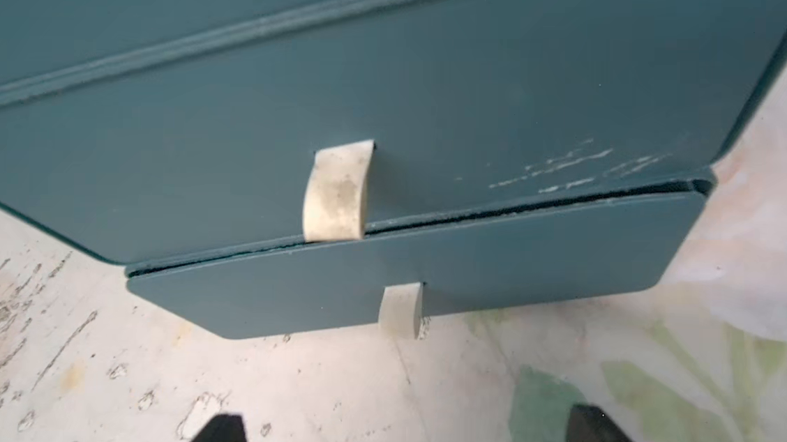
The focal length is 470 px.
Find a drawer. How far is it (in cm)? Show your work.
Pixel: (514, 278)
Opposite edges: (157, 305), (683, 237)
Span in pixels = √((683 − 157)² + (305 − 237)²) = 530 px
Real span ≈ 18.4 cm
Distance from the camera = focal length × real span ÷ span in pixels = 470 × 18.4 ÷ 530 = 16.3 cm
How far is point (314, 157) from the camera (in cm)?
11.3
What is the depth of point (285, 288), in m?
0.170
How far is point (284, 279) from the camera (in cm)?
16.4
